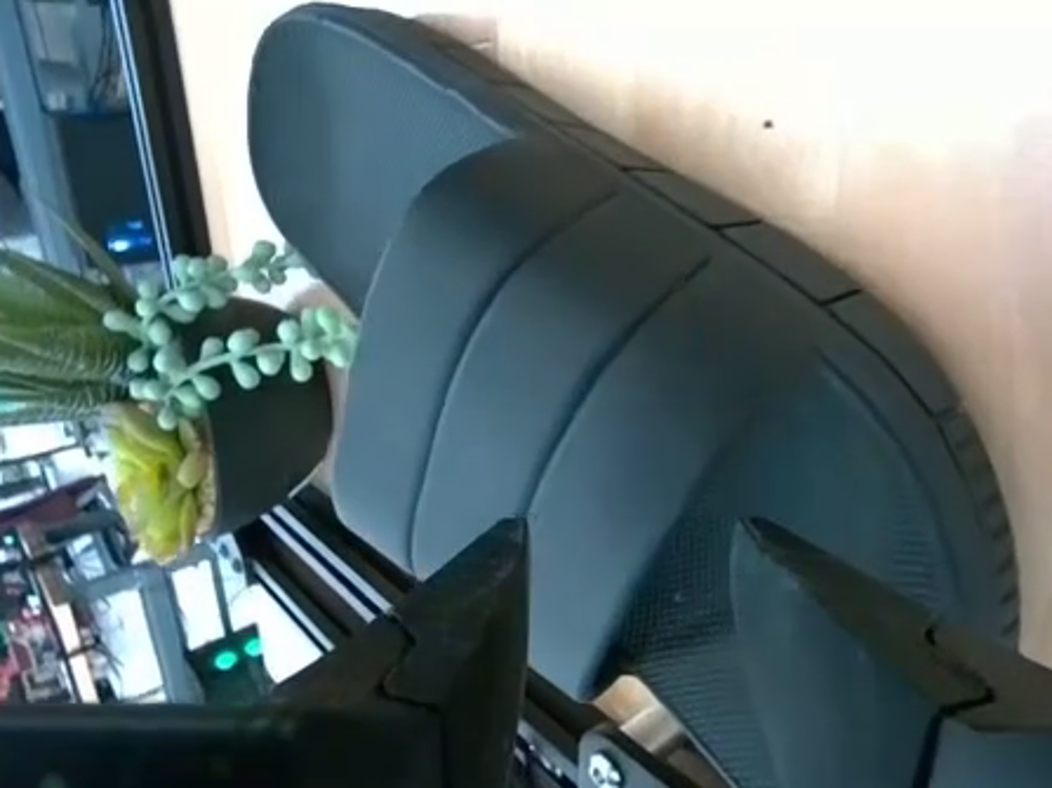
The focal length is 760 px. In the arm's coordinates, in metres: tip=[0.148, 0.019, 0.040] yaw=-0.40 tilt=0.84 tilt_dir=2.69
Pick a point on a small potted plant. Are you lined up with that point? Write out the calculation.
Small potted plant: at (182, 363)
Going straight down, the gripper lands at: (650, 533)
Gap right in the image ≈ -0.224 m
Gap up in the image ≈ -0.013 m (measured parallel to the ground, though from here the point appears above the landing spot)
Image right, in the arm's axes = (cos(yaw), sin(yaw)) = (cos(-0.40), sin(-0.40)) = (0.921, -0.389)
Image up, in the arm's axes = (-sin(yaw), cos(yaw)) = (0.389, 0.921)
Move = gap right · image right + gap up · image up = -0.224 · (0.921, -0.389) + (-0.013) · (0.389, 0.921) = (-0.211, 0.075) m
Target = tip + move = (0.148, 0.019) + (-0.211, 0.075) = (-0.063, 0.094) m
Length of the move = √((-0.211)² + 0.075²) = 0.224 m
Lined up (within 0.02 m)? 0.224 ≥ 0.02, so no
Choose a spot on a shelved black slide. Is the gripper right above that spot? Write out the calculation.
Shelved black slide: at (636, 379)
Going straight down, the gripper lands at: (650, 533)
Gap right in the image ≈ -0.005 m
Gap up in the image ≈ 0.023 m
Image right, in the arm's axes = (cos(yaw), sin(yaw)) = (cos(-0.40), sin(-0.40)) = (0.921, -0.389)
Image up, in the arm's axes = (-sin(yaw), cos(yaw)) = (0.389, 0.921)
Move = gap right · image right + gap up · image up = -0.005 · (0.921, -0.389) + 0.023 · (0.389, 0.921) = (0.004, 0.023) m
Target = tip + move = (0.148, 0.019) + (0.004, 0.023) = (0.152, 0.042) m
Length of the move = √(0.004² + 0.023²) = 0.023 m
Lined up (within 0.02 m)? 0.023 ≥ 0.02, so no
